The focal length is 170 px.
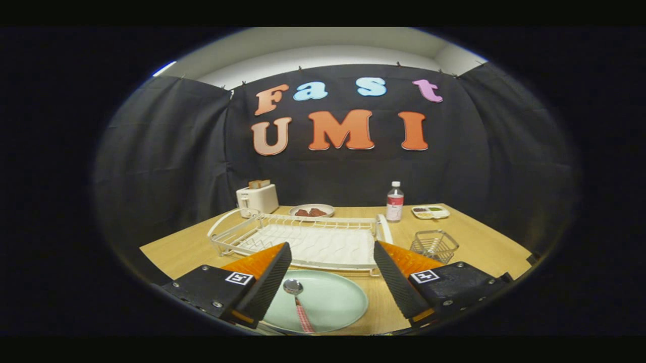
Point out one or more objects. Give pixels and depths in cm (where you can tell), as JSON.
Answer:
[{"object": "red label", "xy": [394, 202], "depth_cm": 56.5}, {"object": "small wire basket", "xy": [434, 245]}, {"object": "wooden table", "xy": [484, 242]}, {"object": "white wire dish rack", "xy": [303, 237]}, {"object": "white toaster", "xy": [257, 198], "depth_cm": 67.0}, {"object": "pale green plate", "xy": [335, 302], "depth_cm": 21.3}]

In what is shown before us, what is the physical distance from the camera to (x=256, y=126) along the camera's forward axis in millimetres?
951

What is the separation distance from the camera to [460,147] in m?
0.699

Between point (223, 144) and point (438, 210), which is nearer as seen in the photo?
point (438, 210)

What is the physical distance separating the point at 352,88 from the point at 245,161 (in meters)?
0.856

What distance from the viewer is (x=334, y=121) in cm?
84.4

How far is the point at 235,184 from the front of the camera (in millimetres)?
1040

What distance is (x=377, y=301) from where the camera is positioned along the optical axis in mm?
218

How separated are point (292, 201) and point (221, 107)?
98.8cm

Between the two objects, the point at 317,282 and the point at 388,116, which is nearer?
the point at 317,282

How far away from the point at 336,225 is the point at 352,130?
22.61 inches

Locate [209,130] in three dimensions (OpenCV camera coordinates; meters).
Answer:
(-0.805, -0.455, 0.864)

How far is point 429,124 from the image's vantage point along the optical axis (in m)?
0.731

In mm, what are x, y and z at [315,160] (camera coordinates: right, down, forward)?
(-60, -179, 902)

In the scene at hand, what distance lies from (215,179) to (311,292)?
3.466 feet

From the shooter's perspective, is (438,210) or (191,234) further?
(438,210)

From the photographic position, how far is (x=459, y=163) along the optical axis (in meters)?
0.714

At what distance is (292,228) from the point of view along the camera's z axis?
0.568 metres
